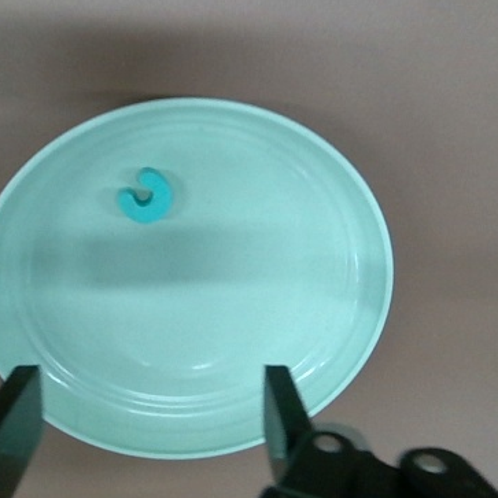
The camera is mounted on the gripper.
- From the jaws, how far left or right is the green plate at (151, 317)? In m, please.
- Left 0.007 m.
- How far ahead of the fingertips is the green plate, measured along the gripper's pointing direction? In m, please.
- Approximately 0.112 m.
